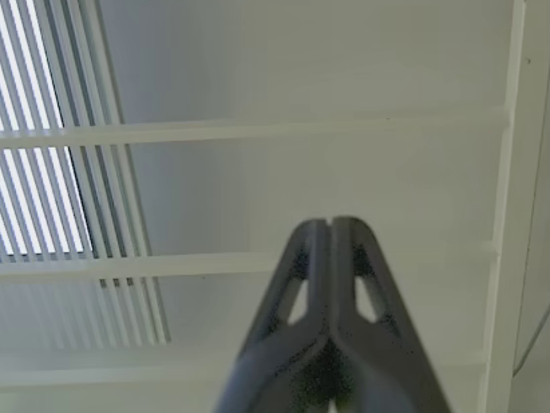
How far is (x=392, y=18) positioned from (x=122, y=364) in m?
0.727

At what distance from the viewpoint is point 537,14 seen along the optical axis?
0.697 metres

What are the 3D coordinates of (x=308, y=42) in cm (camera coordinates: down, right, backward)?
(-24.4, 5.2, -97.1)

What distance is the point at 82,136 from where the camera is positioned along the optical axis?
815 millimetres

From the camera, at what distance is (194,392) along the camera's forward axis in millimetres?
1168

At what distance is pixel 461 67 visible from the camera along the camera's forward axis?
0.981 meters

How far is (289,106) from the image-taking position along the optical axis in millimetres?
1022

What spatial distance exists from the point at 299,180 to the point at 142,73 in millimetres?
301

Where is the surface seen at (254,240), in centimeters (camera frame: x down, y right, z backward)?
(5.9, -3.1, -114.4)

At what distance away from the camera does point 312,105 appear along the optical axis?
1.021 m

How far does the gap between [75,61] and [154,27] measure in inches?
5.27

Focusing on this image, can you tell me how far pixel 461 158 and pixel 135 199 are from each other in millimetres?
521

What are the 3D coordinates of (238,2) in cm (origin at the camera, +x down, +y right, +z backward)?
(-29.6, -5.0, -94.7)

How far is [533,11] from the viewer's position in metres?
0.696

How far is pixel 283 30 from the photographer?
3.164ft

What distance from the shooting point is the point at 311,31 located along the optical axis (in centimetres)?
96.5

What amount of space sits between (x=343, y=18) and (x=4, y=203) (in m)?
0.583
